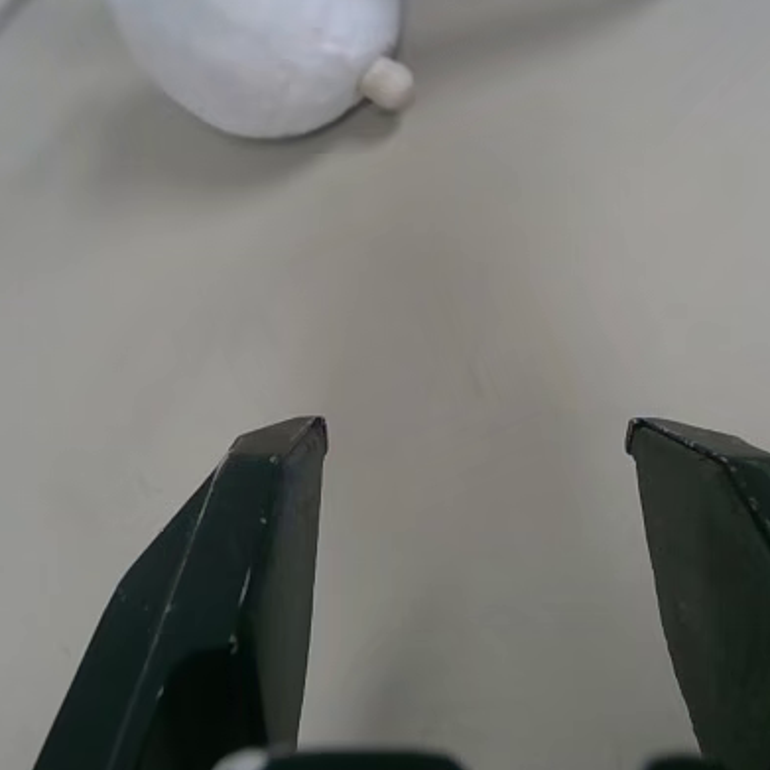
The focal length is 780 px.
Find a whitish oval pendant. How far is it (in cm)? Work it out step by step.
Location: (258, 0)
Opposite edges: (115, 20), (400, 20)
Apparent size = 400 - 115 = 285 px
Physical size ≈ 7.6 cm
Depth = focal length × physical size / apparent size = 780 × 7.6 / 285 = 20.8 cm
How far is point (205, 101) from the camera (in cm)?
21.1
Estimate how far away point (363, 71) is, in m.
0.215
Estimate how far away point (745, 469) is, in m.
0.076
